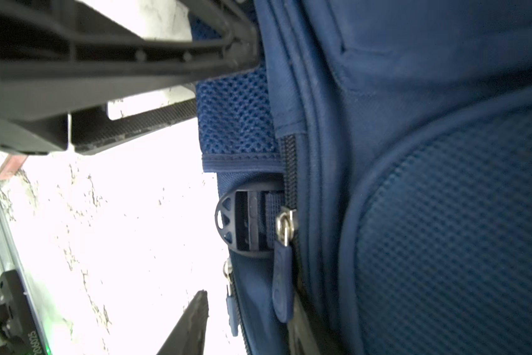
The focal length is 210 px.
How far are the fingers' ends from the black buckle at <240, 205>?
=> 0.043 meters
What would it take, sideways and vertically, for the arm to point at the silver zipper slider at <286, 221>?
=> 0.014 meters right; 0.038 meters up
Depth estimate for the silver zipper slider at <286, 221>, please.
=> 0.086 meters
